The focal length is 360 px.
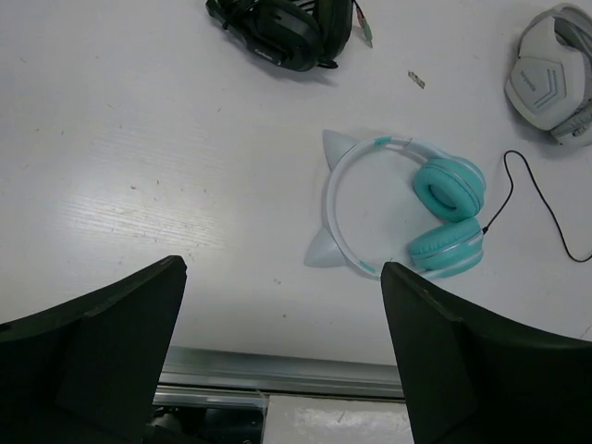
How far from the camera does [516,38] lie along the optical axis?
0.559 m

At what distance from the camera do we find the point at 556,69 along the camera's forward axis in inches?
18.33

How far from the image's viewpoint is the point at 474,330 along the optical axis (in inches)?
3.01

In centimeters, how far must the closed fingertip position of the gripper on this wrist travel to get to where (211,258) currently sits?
27.1

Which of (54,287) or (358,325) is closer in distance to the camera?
(54,287)

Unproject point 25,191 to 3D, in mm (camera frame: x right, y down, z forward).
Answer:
(-272, -35, 362)

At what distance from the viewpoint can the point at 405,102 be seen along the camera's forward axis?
1.618ft

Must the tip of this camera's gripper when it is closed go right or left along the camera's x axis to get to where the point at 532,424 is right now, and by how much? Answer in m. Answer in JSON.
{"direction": "right", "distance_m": 0.046}

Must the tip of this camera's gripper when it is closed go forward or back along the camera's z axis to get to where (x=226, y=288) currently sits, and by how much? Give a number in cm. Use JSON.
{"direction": "forward", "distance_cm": 25.7}

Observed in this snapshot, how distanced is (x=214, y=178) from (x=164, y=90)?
0.115 meters

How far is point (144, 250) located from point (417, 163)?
14.10 inches

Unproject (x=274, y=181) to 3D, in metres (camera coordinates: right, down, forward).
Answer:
(-0.026, -0.052, 0.433)

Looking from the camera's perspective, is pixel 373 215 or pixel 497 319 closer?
pixel 497 319

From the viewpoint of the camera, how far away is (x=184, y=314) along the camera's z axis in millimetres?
392

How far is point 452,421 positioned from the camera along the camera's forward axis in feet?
0.273

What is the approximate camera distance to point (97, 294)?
10.3 centimetres

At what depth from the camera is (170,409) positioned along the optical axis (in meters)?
0.370

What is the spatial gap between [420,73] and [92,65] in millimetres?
412

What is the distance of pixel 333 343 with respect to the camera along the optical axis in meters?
0.433

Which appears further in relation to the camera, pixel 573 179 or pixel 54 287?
pixel 573 179

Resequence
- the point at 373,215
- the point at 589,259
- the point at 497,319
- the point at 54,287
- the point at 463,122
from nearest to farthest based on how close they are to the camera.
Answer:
the point at 497,319, the point at 54,287, the point at 373,215, the point at 463,122, the point at 589,259

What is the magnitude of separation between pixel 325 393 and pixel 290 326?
0.093 meters

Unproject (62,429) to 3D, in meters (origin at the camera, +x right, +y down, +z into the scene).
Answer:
(-0.050, 0.043, 0.076)

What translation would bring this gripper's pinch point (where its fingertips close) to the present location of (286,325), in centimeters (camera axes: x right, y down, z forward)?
(-0.5, 9.9, 27.1)

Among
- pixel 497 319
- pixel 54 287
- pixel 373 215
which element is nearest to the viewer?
pixel 497 319

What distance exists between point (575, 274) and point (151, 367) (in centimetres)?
63.5

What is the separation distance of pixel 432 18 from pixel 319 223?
350mm
